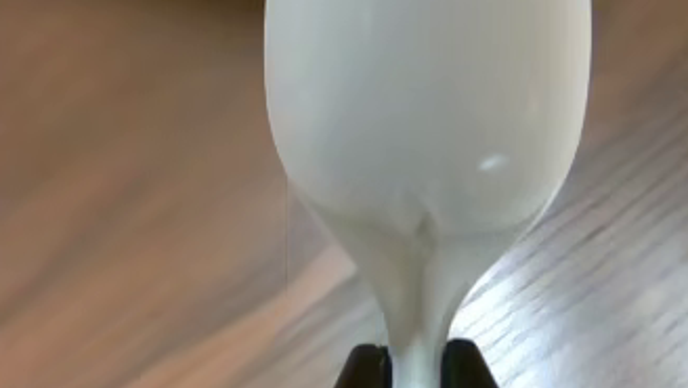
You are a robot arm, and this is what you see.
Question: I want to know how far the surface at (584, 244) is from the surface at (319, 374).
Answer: That's roughly 71mm.

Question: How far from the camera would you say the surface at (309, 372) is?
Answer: Around 172mm.

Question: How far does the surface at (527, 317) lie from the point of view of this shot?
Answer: Maybe 158mm.

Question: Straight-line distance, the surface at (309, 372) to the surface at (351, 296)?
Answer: 24mm or so.

